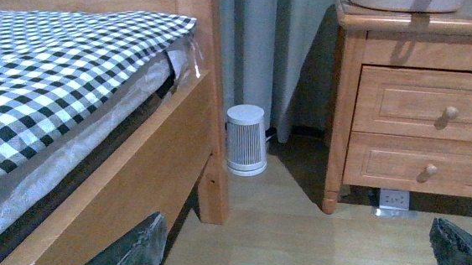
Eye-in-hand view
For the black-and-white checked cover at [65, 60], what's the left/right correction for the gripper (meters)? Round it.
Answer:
0.20 m left
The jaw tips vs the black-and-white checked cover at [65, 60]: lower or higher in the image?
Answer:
lower
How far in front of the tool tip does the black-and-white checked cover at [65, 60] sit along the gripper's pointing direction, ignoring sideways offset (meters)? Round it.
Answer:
0.25 m
